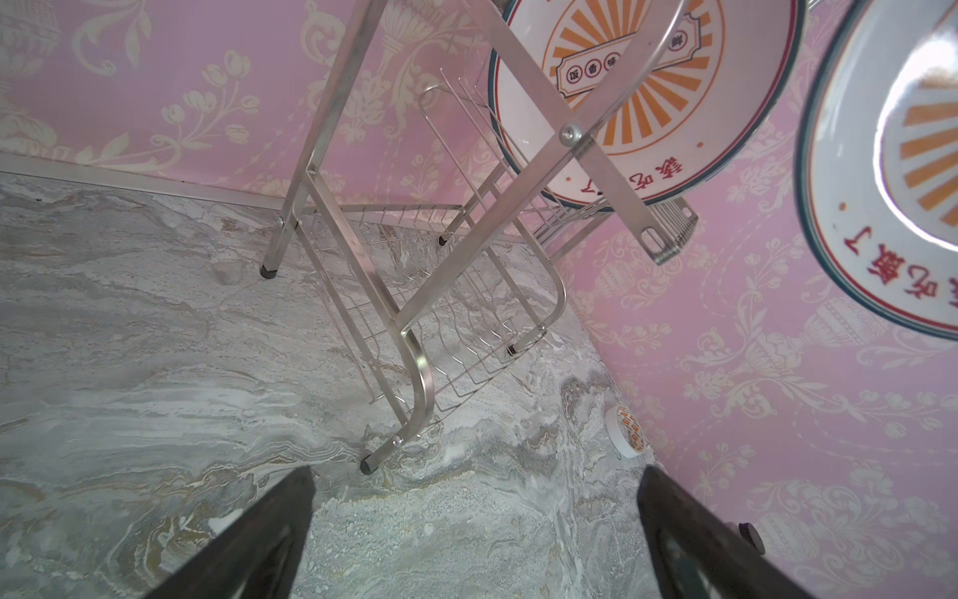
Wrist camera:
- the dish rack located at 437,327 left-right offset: 5.2 centimeters left.
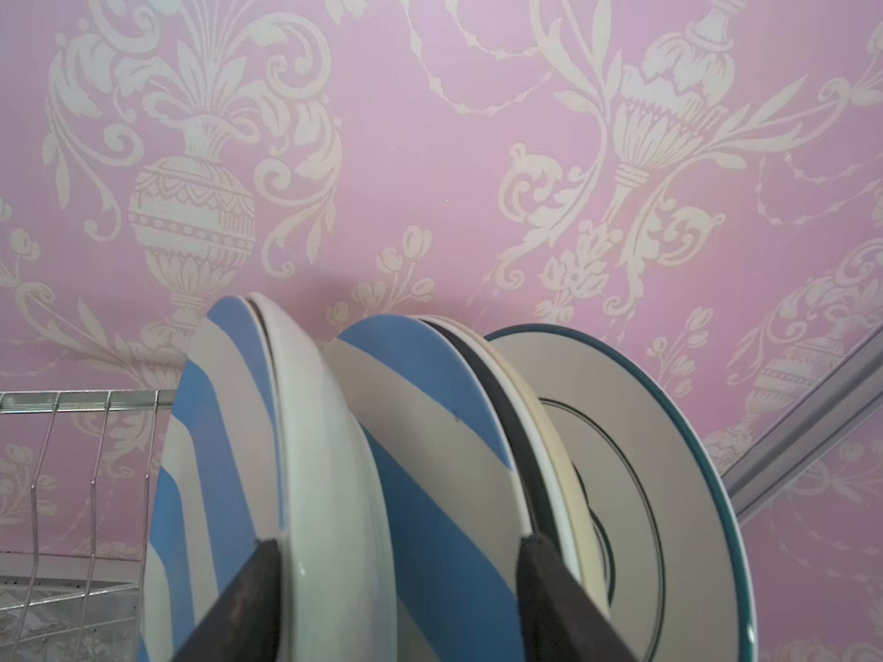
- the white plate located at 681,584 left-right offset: 10.4 centimeters right.
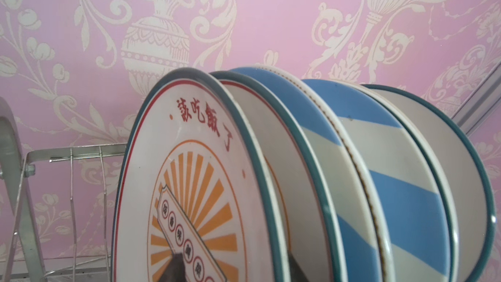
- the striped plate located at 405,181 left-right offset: 10.1 centimeters right.
